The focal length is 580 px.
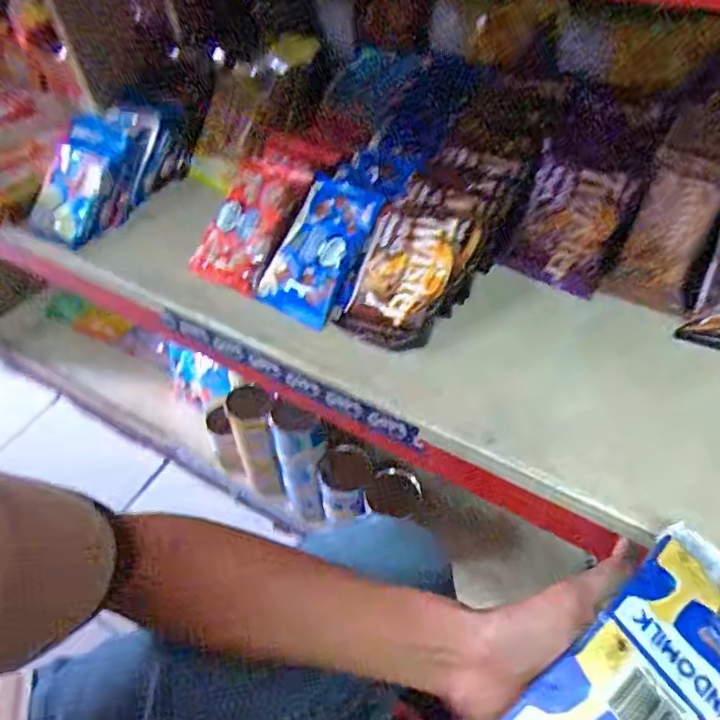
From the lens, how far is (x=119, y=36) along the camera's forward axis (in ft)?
2.491

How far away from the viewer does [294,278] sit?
0.599 metres

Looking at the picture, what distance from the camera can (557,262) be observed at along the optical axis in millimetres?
579

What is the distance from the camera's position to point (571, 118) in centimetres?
56.4

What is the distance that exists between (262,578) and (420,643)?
11.1 cm

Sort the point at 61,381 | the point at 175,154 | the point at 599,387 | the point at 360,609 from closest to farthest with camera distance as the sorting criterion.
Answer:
the point at 360,609, the point at 599,387, the point at 175,154, the point at 61,381

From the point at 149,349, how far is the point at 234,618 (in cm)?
77.7

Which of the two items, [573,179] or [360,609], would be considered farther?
[573,179]

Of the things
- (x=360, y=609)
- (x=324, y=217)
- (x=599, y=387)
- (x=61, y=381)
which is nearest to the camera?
(x=360, y=609)

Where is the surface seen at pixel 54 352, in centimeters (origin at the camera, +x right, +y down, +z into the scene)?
(-61.5, -1.5, 116.5)

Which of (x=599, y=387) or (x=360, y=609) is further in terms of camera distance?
(x=599, y=387)

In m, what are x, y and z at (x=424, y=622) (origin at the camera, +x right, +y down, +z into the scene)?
(0.039, 0.159, 0.351)

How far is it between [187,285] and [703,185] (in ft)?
1.676

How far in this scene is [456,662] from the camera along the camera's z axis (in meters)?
0.338

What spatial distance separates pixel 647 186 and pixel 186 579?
0.519 meters

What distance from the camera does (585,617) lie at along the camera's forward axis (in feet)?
1.084

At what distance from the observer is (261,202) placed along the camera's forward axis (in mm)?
643

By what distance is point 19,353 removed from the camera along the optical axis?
117.3 centimetres

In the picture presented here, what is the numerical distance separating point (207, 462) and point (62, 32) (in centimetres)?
66.4

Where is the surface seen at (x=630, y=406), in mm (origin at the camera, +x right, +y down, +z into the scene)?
(244, 42, 523)

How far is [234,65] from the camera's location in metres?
0.762

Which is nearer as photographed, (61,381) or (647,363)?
(647,363)

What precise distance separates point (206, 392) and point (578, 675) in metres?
0.807
